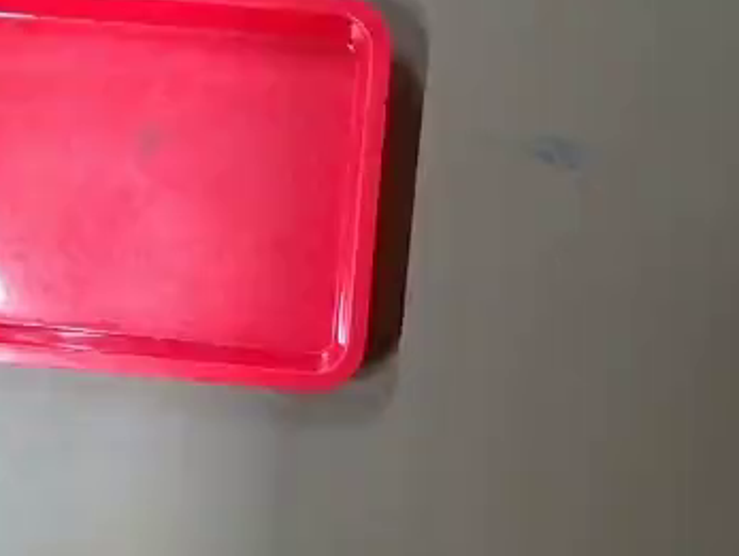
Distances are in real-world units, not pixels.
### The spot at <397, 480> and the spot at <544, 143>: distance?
26cm

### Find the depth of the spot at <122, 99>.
59cm

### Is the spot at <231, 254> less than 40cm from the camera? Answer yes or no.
no

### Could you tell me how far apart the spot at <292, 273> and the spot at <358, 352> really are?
8cm

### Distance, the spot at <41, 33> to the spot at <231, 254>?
20cm

